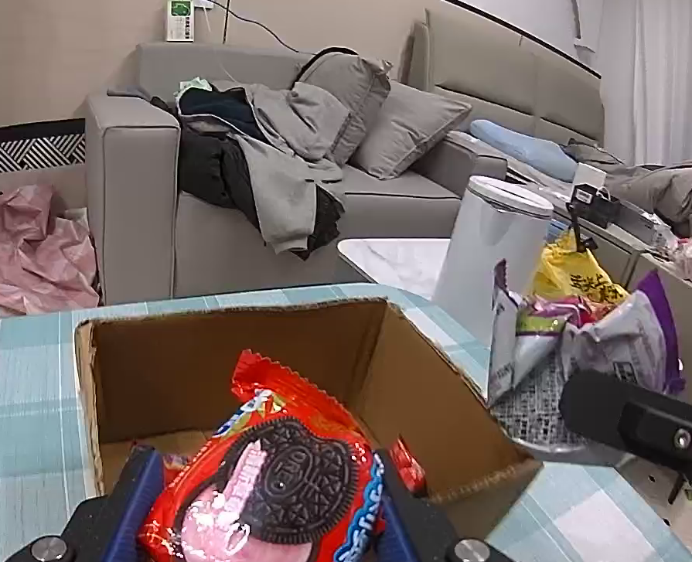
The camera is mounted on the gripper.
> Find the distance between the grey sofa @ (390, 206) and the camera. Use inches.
67.6
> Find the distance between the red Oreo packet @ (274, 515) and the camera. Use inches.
3.6
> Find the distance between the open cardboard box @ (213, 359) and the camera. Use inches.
12.7
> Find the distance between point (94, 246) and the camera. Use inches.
59.1
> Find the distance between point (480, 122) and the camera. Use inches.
98.3
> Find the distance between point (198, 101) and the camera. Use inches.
61.4
